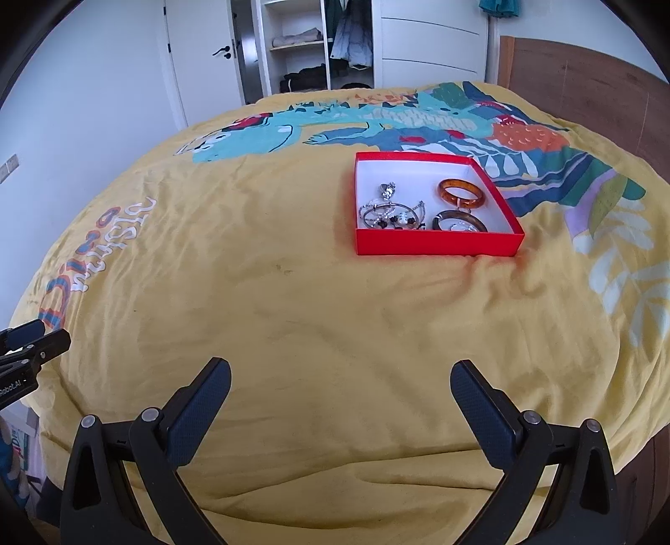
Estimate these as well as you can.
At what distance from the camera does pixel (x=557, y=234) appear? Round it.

Its depth is about 26 centimetres.

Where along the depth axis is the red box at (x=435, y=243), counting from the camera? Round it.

Estimated at 27 centimetres.

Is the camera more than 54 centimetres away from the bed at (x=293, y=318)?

No

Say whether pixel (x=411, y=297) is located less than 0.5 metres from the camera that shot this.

Yes

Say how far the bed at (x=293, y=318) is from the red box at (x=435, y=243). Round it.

It's about 17 centimetres.

